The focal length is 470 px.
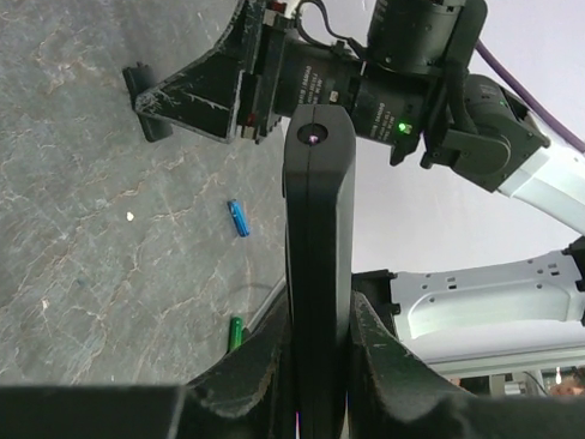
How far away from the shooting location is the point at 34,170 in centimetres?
26.5

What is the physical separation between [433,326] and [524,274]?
0.357 feet

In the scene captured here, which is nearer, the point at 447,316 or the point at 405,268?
the point at 447,316

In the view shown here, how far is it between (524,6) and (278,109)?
548 mm

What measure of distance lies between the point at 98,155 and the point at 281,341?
25.9cm

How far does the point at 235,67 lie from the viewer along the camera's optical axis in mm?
335

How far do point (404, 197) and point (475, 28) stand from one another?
0.51m

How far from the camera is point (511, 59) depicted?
71.1 centimetres

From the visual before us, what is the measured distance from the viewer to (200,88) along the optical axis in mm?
347

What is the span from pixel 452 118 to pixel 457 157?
0.095 feet

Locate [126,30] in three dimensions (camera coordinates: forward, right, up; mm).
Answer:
(380, -128, 146)

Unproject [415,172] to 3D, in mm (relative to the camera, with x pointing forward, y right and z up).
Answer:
(787, 208, 80)

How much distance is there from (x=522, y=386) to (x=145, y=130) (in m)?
1.00

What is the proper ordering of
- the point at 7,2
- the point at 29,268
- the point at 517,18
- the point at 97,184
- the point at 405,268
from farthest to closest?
the point at 405,268
the point at 517,18
the point at 97,184
the point at 7,2
the point at 29,268

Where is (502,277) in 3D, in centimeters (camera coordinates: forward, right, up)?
(46.9, 21.8, -6.0)

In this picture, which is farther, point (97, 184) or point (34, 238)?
point (97, 184)

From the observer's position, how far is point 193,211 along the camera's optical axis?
43.0 cm

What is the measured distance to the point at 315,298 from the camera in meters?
0.10

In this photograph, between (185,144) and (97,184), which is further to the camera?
(185,144)

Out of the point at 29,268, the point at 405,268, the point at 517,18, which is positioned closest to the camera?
the point at 29,268

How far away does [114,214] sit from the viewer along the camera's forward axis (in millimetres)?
322

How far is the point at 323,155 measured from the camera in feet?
0.29

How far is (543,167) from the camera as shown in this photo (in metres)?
0.35
